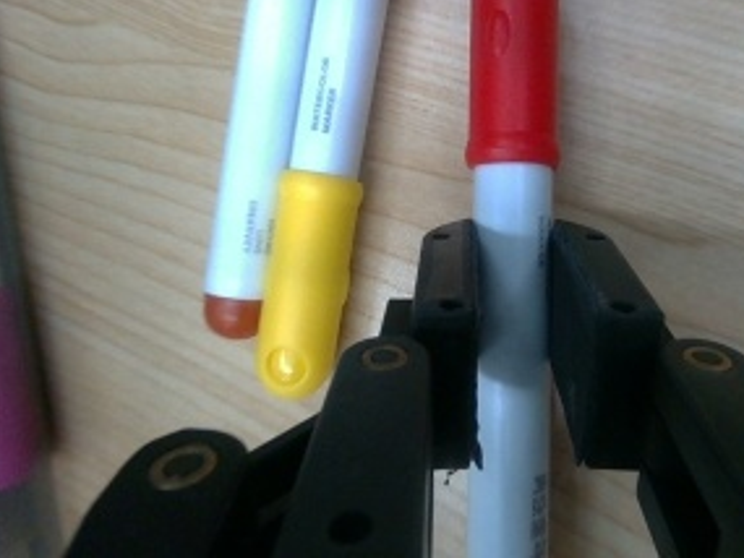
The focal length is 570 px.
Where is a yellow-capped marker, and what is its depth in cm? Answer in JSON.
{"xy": [309, 256], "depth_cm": 11.5}
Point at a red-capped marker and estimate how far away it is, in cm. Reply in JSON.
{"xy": [512, 61], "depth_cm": 8.8}
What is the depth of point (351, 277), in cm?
12.8
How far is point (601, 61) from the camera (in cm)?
11.6
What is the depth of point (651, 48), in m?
0.11
